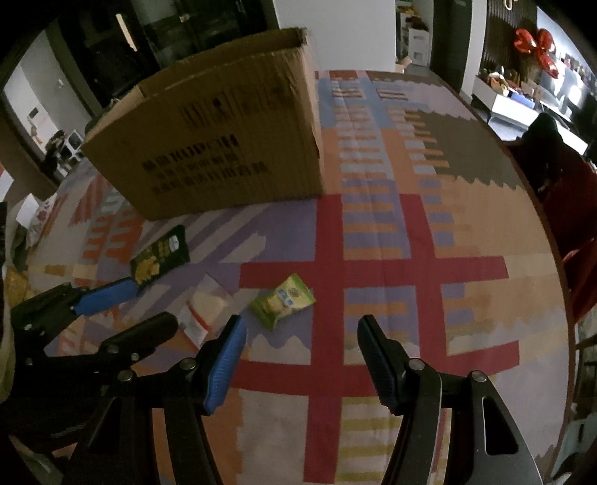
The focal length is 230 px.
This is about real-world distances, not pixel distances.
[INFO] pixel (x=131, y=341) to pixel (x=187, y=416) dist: 7 centimetres
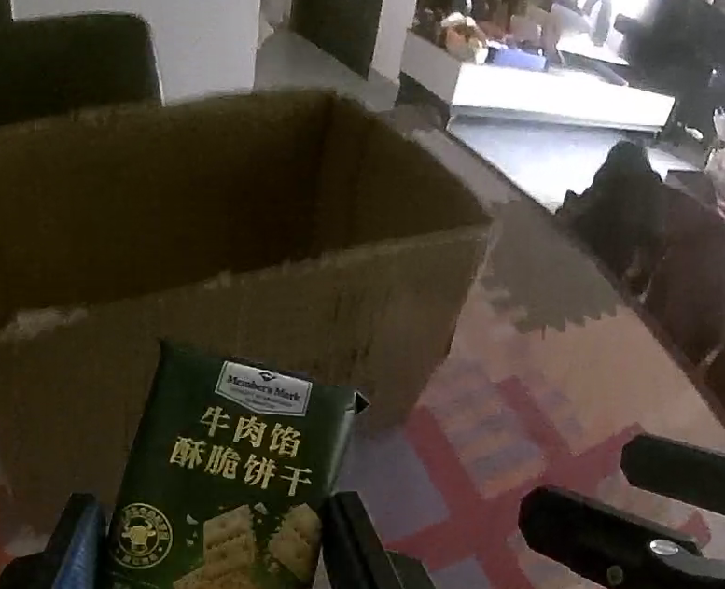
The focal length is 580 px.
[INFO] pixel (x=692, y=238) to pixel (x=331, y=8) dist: 294 centimetres
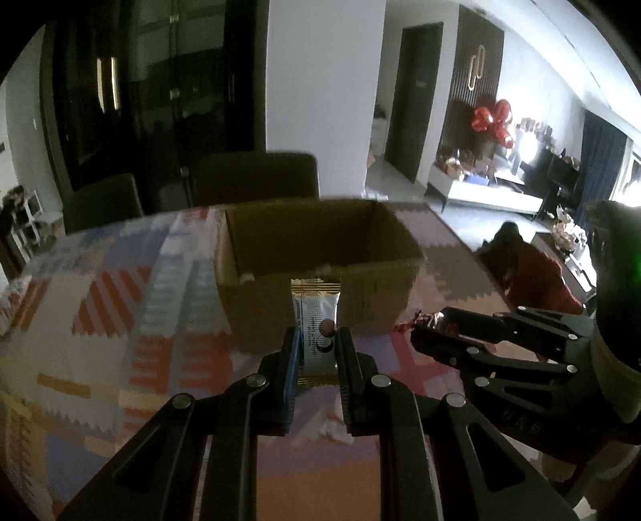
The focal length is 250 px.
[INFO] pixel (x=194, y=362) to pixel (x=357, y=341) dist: 24 centimetres
